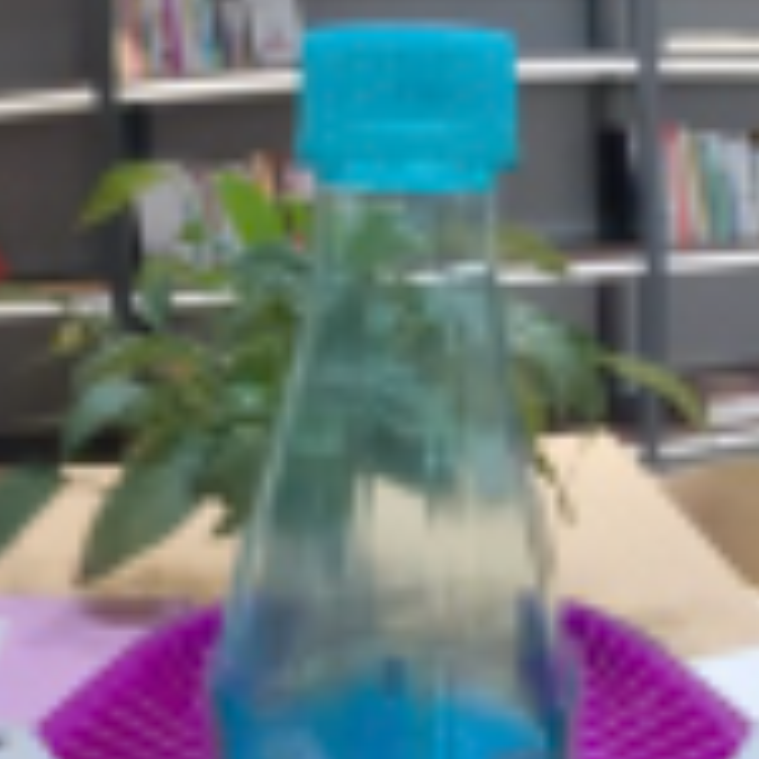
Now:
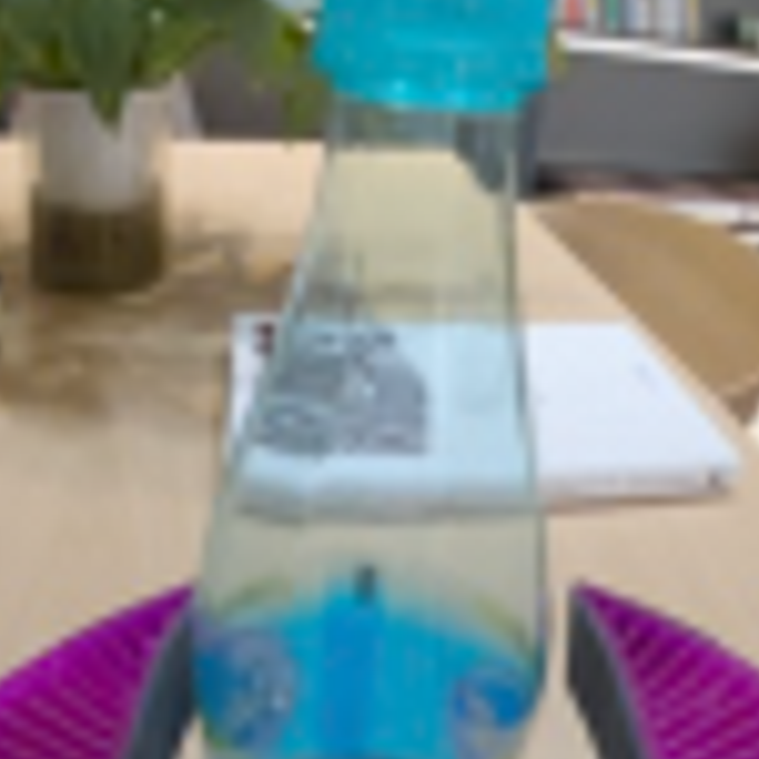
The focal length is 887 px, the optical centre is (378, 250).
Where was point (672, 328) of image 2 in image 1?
out of view
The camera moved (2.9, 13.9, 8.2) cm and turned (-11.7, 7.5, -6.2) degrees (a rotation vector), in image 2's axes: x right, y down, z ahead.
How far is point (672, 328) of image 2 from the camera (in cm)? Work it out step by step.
Same point in image 1: out of view, so can't triangulate
Estimated depth: about 83.3 cm
